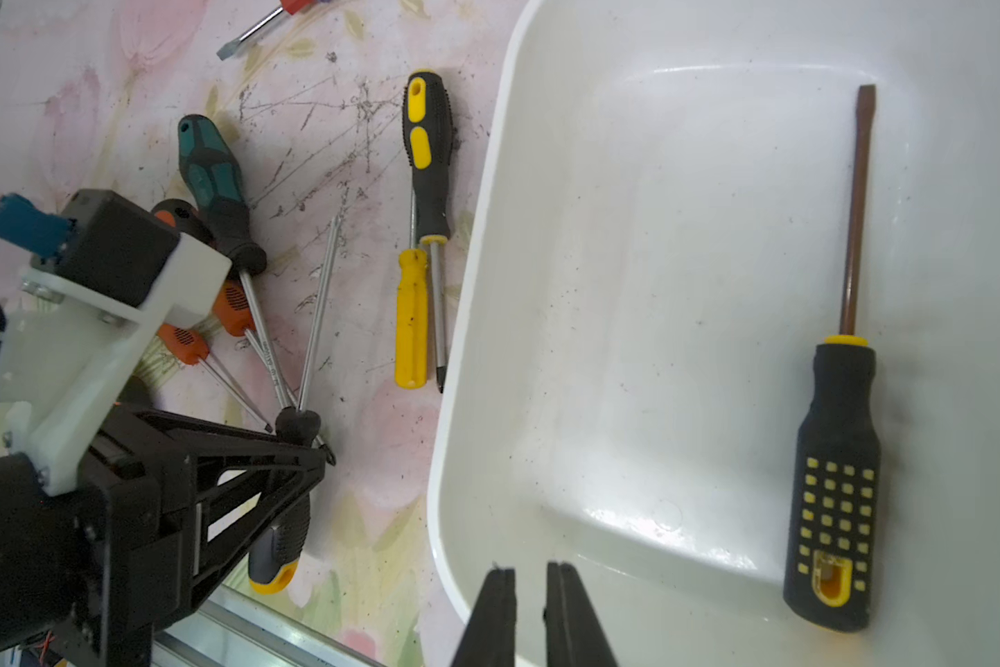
**Question:** Sweeping the black-and-yellow screwdriver @ [429, 163] farther from the green screwdriver @ [211, 177]: fingers go on which side of the black-and-yellow screwdriver @ [429, 163], left or right, in the camera view?
1: right
2: left
**Answer:** 2

**Question:** Trimming a strip off just one side edge, which side, right or left, would you crop to cut out the yellow screwdriver @ [411, 323] but keep the green screwdriver @ [211, 177]?
1: left
2: right
**Answer:** 2

**Question:** If you edit the photo so the yellow screwdriver @ [411, 323] and the orange screwdriver @ [183, 344] trade places, would the orange screwdriver @ [183, 344] then be on the right or left of the yellow screwdriver @ [411, 323]?
1: right
2: left
**Answer:** 1

**Question:** Moving from the black-and-yellow screwdriver @ [429, 163] to the orange screwdriver @ [183, 344], does the horizontal pixel coordinate increase?
1: no
2: yes
**Answer:** 1

